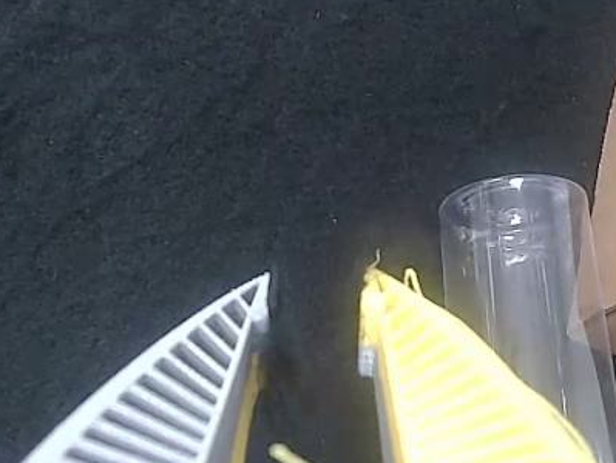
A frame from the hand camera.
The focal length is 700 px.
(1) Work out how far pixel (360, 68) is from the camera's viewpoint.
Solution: roughly 237 mm
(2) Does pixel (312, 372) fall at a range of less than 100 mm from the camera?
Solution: no
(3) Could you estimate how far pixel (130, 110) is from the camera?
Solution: roughly 220 mm
